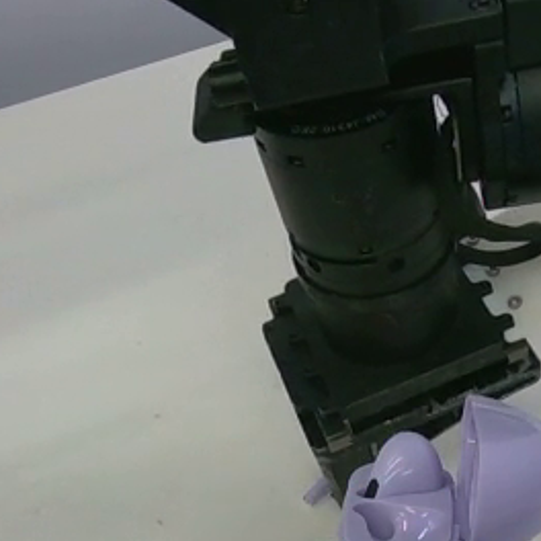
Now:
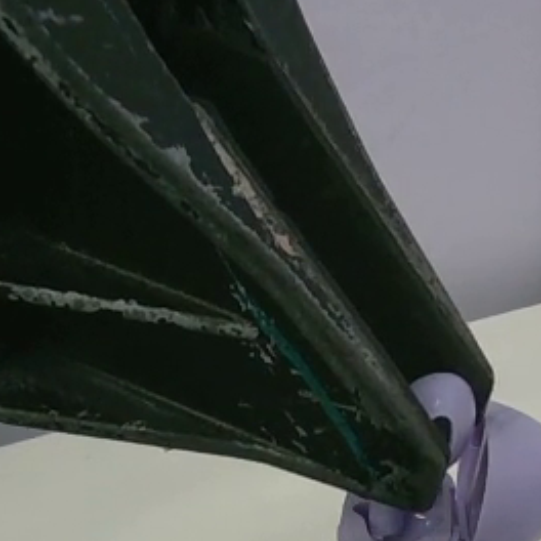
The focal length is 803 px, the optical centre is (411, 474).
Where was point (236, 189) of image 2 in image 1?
moved
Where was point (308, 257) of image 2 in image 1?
moved
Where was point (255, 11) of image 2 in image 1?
moved
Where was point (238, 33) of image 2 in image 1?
moved
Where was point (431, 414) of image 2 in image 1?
moved
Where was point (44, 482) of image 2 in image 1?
out of view
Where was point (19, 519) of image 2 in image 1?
out of view
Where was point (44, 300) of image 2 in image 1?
moved
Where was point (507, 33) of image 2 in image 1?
out of view
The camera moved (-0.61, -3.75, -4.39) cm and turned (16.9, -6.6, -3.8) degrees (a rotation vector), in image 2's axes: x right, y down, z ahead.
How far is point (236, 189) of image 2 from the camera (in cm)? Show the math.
Same point in image 1: it moved, so can't triangulate
Estimated depth ≈ 9.5 cm
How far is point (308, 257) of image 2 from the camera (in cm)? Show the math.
Same point in image 1: it moved, so can't triangulate
Estimated depth ≈ 10.2 cm
